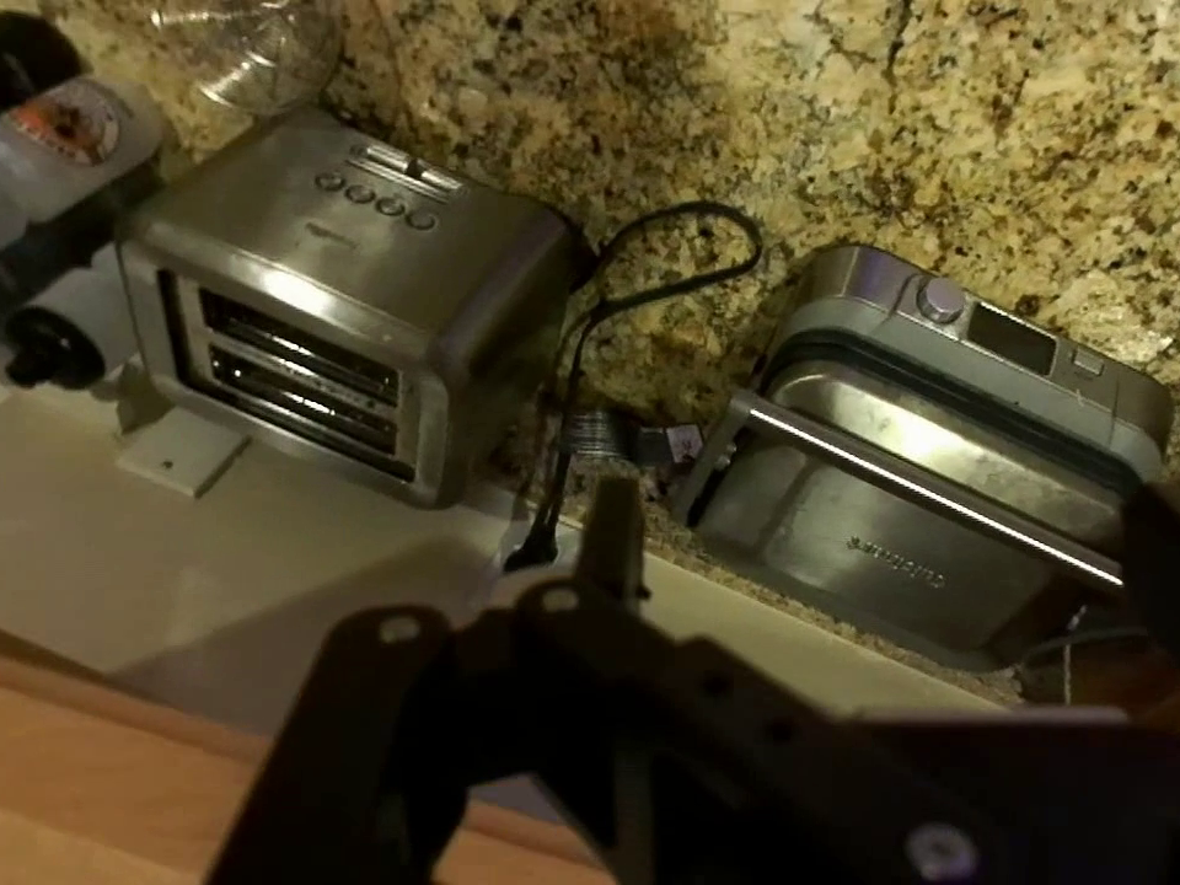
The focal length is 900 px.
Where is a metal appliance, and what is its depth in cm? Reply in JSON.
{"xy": [924, 465], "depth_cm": 60.9}
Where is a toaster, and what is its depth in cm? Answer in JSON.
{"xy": [350, 284], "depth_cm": 59.9}
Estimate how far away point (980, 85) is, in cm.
57.1
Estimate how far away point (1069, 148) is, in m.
0.582
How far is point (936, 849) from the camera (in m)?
0.069
